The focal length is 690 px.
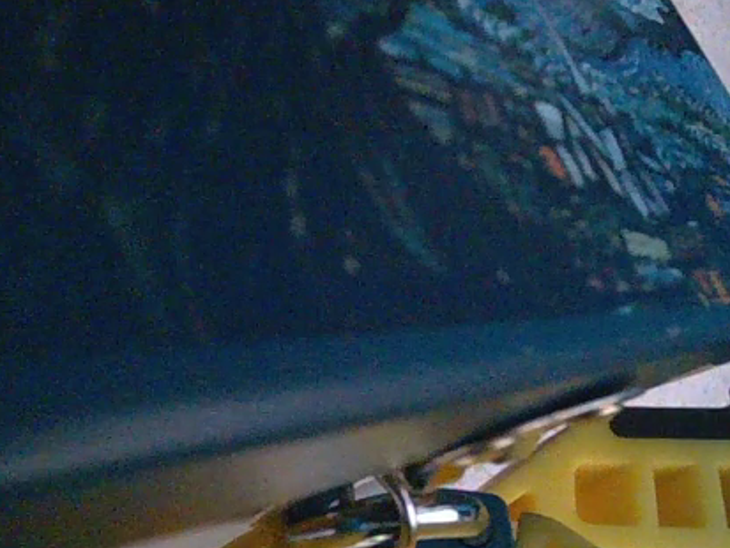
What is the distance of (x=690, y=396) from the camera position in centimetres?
37.9

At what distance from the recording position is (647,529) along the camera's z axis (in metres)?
0.105

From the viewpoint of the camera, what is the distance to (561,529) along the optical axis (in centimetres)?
8.3

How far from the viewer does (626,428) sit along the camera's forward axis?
11.5 centimetres

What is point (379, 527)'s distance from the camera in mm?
71
